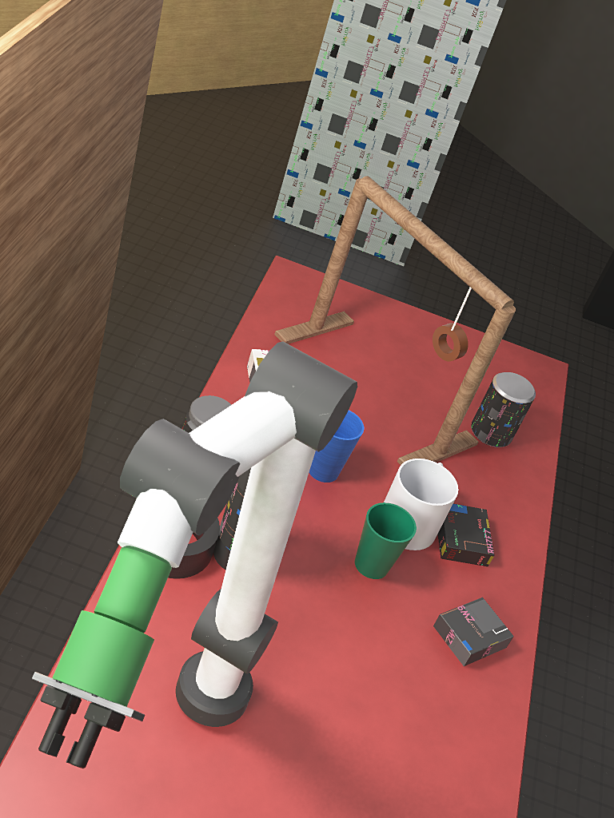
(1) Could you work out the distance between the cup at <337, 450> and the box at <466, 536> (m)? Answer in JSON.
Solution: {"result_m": 0.23}
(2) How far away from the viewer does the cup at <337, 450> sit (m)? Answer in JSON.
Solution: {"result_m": 1.63}
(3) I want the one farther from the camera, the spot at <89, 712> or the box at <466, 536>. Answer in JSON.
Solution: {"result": "box at <466, 536>"}
